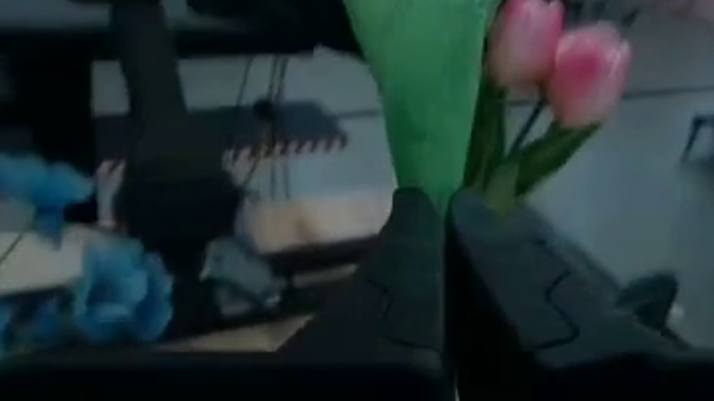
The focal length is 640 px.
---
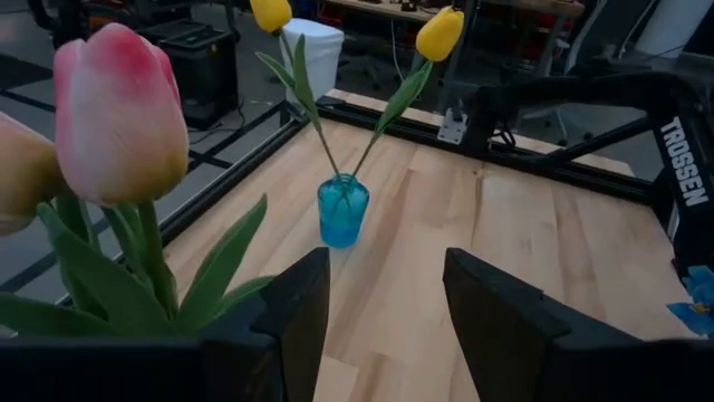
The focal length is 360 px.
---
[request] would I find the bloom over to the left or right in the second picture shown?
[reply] left
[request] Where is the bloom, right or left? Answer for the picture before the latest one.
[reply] right
